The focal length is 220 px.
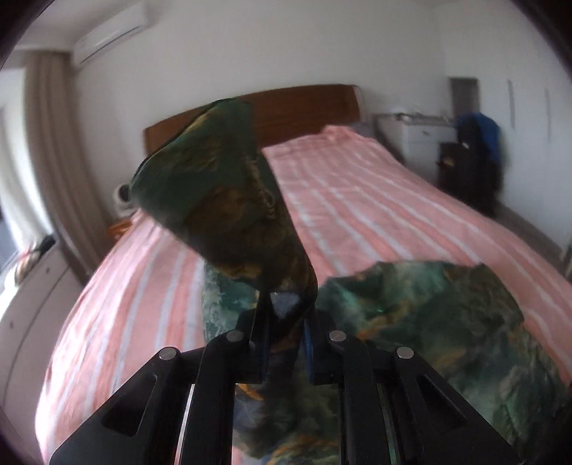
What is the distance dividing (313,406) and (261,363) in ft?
0.881

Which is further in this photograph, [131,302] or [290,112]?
[290,112]

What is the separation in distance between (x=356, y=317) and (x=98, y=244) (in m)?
2.184

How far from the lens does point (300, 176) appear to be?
1.190 metres

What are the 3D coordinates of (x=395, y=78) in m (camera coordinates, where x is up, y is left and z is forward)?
(1.593, -1.106, 1.574)

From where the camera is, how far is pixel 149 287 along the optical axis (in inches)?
21.85

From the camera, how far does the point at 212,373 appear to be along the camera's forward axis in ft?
0.184

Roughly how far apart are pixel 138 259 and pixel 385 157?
1.521 meters

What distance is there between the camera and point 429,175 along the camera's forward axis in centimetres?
159.8

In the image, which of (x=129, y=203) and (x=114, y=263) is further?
(x=129, y=203)

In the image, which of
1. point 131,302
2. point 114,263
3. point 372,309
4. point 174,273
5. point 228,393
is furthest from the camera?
point 114,263

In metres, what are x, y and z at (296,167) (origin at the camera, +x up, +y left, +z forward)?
(0.426, -0.073, 1.287)

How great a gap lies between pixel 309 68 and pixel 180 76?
3.565 feet

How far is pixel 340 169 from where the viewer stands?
4.029 feet

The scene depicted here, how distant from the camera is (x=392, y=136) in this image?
1.596m

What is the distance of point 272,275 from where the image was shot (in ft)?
0.285

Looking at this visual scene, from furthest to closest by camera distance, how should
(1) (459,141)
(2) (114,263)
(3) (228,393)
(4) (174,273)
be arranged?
(1) (459,141)
(2) (114,263)
(4) (174,273)
(3) (228,393)

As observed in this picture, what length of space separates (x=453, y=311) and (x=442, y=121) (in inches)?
85.19

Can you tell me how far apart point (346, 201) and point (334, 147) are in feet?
2.641

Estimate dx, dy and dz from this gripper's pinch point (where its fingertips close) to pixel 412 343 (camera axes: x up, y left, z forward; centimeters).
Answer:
(-13.4, -20.5, 15.1)

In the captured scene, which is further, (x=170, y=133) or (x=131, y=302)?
(x=170, y=133)

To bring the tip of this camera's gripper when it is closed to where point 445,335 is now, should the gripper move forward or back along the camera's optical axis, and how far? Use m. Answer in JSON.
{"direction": "forward", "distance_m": 0.135}

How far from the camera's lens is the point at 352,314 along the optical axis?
0.385 meters

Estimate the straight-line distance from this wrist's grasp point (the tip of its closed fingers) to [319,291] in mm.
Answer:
336

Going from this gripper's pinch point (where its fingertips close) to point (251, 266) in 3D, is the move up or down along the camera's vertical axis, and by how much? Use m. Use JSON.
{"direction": "up", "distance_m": 0.024}

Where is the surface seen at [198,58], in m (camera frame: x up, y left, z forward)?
(1.488, 0.711, 1.272)

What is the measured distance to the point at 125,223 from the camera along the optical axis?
1.426m
